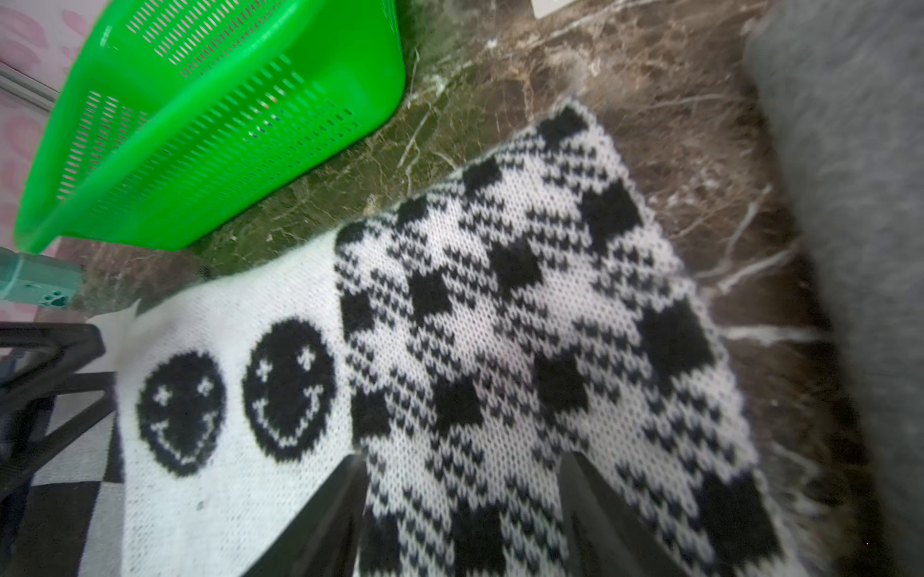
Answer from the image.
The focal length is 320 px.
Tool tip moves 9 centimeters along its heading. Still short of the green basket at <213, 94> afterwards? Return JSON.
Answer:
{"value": true}
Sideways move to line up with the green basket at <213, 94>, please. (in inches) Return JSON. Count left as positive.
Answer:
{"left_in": 5.0}
